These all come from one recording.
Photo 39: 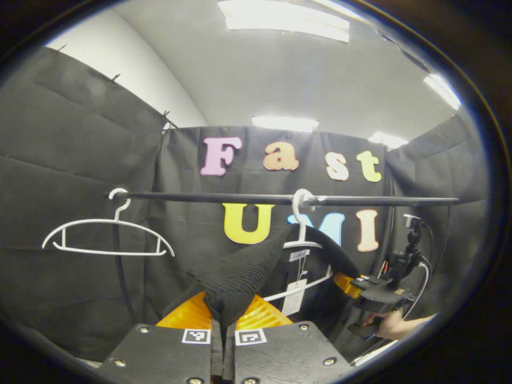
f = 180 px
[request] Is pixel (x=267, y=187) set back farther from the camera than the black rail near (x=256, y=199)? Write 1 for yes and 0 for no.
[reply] 1
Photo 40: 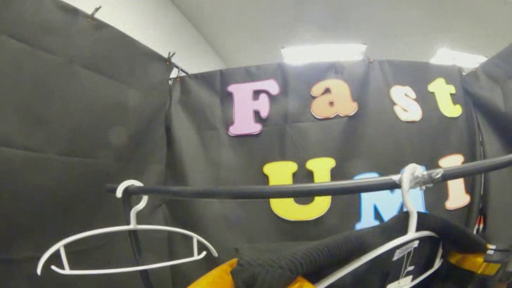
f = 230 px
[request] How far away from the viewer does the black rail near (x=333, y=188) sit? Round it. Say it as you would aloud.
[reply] Nine inches.
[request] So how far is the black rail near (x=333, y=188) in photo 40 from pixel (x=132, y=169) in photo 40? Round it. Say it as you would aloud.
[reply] Thirty-six inches.
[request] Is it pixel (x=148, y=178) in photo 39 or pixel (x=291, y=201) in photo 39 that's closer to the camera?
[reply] Pixel (x=291, y=201) in photo 39.
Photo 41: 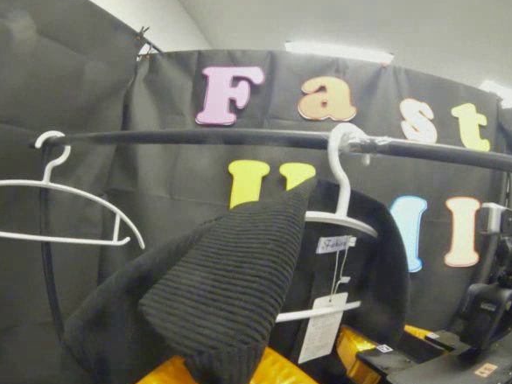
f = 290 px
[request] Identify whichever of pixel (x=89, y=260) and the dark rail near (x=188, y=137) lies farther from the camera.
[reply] Pixel (x=89, y=260).
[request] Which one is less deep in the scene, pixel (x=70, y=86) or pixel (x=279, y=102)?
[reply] Pixel (x=70, y=86).
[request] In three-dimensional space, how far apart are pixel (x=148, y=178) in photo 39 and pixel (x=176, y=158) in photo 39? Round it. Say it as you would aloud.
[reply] Ten inches.
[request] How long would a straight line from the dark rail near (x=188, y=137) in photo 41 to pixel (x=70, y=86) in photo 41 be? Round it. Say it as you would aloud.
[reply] Thirty-seven inches.
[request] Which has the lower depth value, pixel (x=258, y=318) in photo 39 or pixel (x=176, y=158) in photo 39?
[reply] Pixel (x=258, y=318) in photo 39.
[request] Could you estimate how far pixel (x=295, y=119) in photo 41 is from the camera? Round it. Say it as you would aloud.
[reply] Forty-three inches.
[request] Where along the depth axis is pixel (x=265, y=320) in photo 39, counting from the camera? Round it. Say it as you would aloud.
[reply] Three inches.
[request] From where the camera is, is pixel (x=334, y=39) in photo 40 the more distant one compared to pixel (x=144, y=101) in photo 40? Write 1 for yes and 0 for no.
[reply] 1
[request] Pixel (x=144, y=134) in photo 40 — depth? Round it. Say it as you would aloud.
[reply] Forty inches.
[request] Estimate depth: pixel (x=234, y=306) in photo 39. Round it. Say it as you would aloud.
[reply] Three inches.
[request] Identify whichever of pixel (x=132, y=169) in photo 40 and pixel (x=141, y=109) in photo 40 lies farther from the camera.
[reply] Pixel (x=141, y=109) in photo 40.
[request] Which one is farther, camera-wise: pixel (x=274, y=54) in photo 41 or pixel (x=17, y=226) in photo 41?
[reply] Pixel (x=274, y=54) in photo 41.
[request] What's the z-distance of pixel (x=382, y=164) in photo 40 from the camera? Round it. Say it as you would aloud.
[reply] Thirty-six inches.
